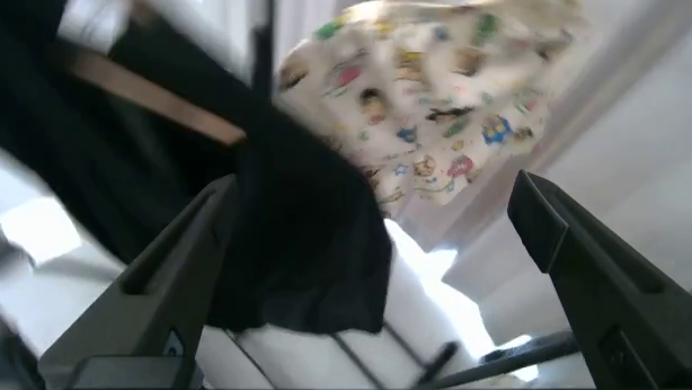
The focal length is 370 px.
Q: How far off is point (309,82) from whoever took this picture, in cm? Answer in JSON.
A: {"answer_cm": 42.0}
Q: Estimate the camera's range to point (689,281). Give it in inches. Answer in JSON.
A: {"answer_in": 27.5}
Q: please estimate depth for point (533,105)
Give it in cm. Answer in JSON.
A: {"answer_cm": 48.8}
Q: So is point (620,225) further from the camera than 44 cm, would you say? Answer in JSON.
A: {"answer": true}
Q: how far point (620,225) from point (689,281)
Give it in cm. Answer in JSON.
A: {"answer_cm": 14.9}
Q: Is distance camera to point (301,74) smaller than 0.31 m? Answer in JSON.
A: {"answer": false}
